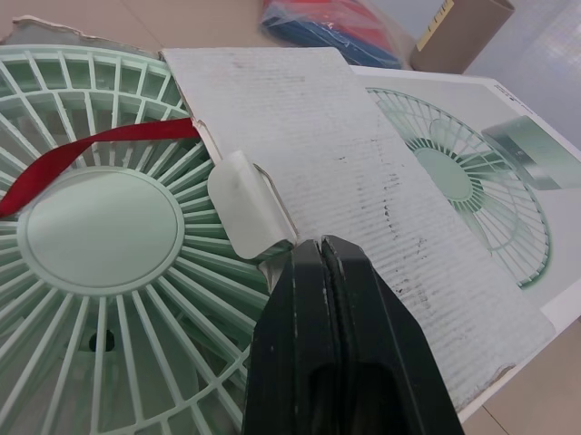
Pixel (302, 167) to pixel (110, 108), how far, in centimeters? 6.5
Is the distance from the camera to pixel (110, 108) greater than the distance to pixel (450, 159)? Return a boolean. false
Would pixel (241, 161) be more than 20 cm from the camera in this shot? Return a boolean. false
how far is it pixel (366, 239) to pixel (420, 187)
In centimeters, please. 3.9
